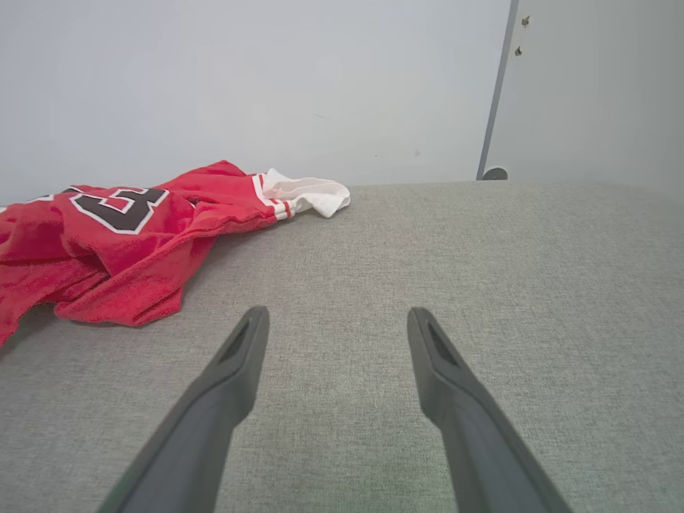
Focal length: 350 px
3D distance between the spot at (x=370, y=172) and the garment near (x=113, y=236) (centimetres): 42.7
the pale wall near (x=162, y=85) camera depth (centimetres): 49.2
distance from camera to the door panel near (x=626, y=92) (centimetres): 51.7
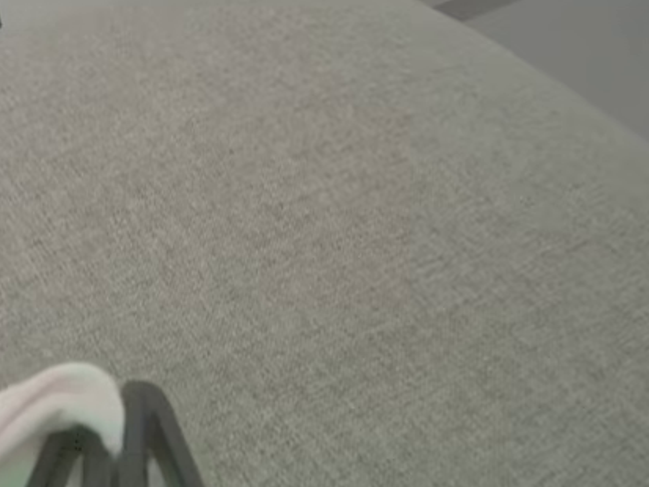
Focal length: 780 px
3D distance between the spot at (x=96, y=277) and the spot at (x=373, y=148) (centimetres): 10.3
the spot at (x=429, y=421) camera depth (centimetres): 19.6
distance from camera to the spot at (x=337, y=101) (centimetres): 28.2
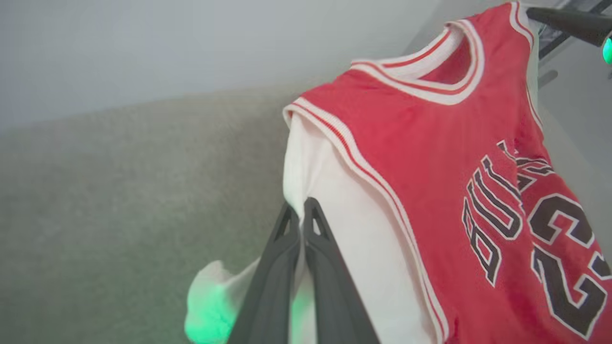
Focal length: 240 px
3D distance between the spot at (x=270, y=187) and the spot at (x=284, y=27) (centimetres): 26.6
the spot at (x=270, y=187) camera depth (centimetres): 18.9
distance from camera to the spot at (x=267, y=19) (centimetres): 31.8
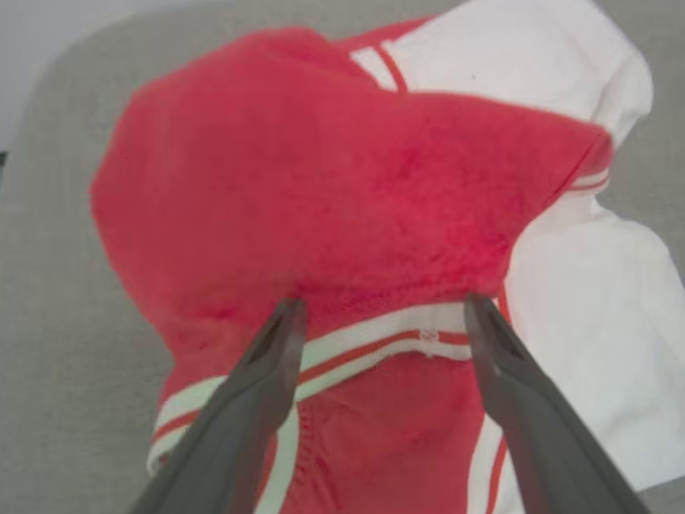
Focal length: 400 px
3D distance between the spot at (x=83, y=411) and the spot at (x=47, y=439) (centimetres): 2.1
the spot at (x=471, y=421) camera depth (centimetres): 12.2
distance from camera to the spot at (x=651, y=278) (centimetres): 17.2
